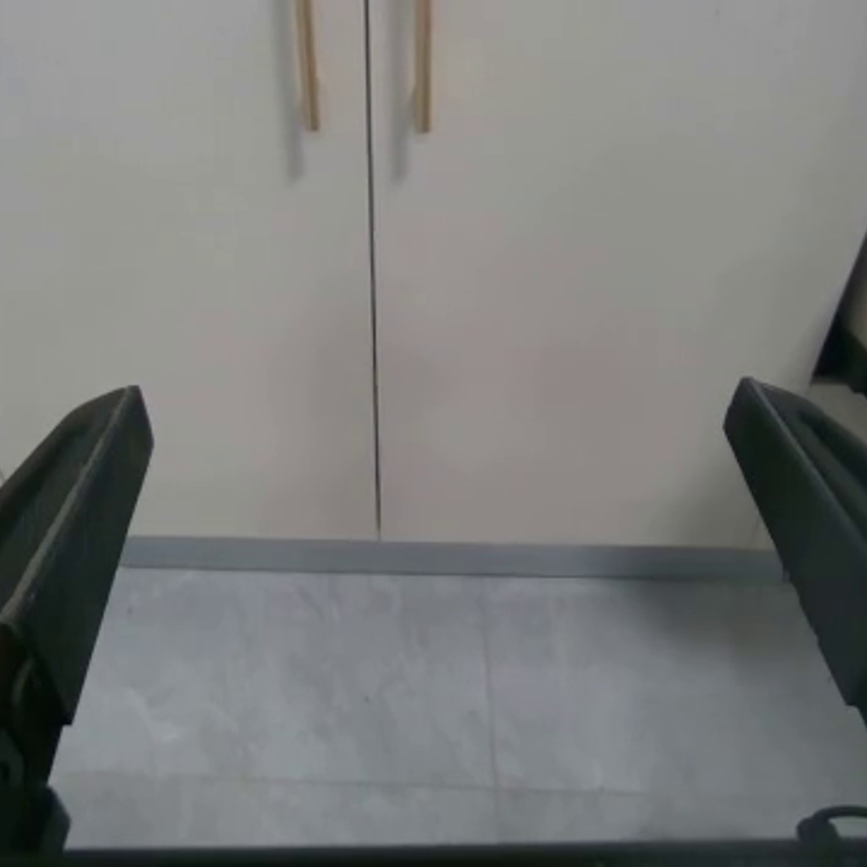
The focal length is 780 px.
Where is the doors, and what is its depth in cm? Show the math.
Position in the image: (584, 242)
Edge pixels: (376, 273), (848, 273)
Span in pixels = 848 − 376 = 472 px
Real span ≈ 40.0 cm
Distance = focal length × real span / span in pixels = 780 × 40.0 / 472 = 66.1 cm
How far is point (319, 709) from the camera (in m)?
0.84
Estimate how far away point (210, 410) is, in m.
0.77
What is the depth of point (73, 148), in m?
0.60
